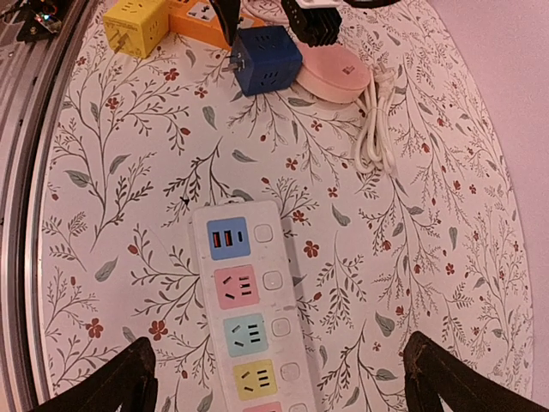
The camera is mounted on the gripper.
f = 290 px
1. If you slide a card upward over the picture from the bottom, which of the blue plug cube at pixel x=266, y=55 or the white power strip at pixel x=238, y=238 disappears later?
the blue plug cube
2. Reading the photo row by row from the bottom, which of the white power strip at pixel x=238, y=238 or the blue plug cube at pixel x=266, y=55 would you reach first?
the white power strip
